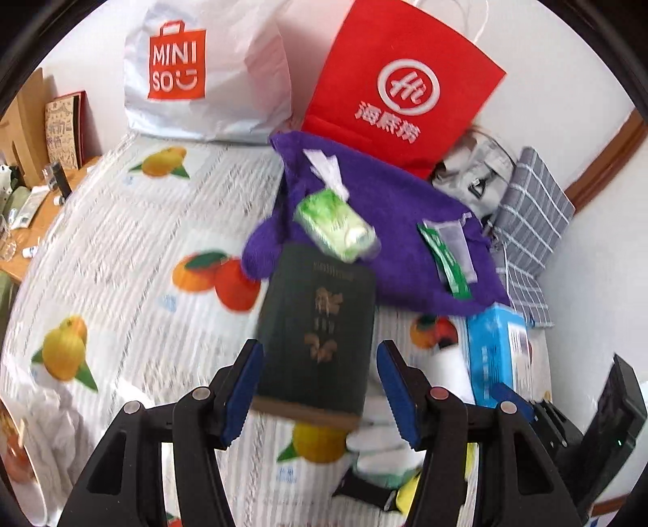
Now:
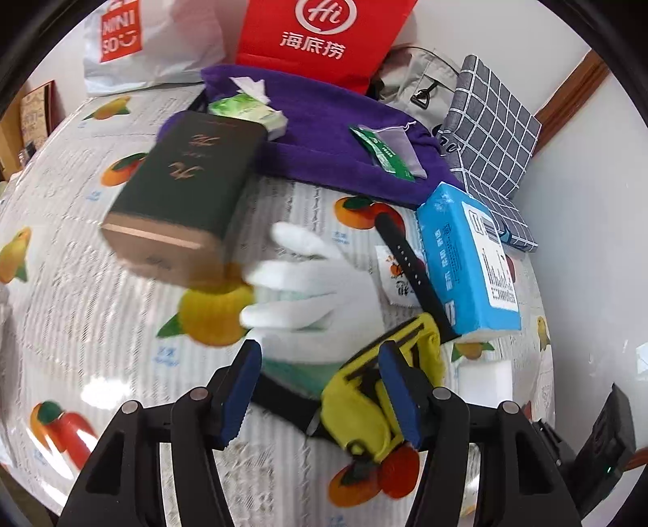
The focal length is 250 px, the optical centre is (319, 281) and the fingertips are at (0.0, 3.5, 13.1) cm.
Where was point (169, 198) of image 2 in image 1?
[317, 384]
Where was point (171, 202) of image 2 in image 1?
[319, 389]
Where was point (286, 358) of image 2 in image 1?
[380, 469]
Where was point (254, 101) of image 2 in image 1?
[340, 202]
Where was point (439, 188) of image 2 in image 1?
[491, 311]
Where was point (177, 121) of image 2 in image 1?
[288, 258]
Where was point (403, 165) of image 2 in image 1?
[461, 274]
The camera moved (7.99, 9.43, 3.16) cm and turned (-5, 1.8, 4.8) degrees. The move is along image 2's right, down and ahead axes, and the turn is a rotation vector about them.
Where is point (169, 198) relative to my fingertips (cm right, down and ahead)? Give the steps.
In image 1: (317, 384)
Lens distortion: too large to triangulate
Estimated depth ≈ 11.3 cm
Right of the camera ≈ -8.2 cm
Down from the camera ≈ -4.6 cm
From the fingertips = (right, down, depth) - fingertips = (-8.2, -4.6, 11.3) - (0.0, 3.5, 13.1) = (-8.2, -8.1, -1.8) cm
Between the fingers? no
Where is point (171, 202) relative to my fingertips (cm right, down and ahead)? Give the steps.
In image 1: (319, 389)
Lens distortion: too large to triangulate
Estimated depth ≈ 11.3 cm
Right of the camera ≈ -8.1 cm
Down from the camera ≈ -4.3 cm
From the fingertips = (right, down, depth) - fingertips = (-8.1, -4.3, 11.3) - (0.0, 3.5, 13.1) = (-8.1, -7.8, -1.8) cm
Between the fingers? no
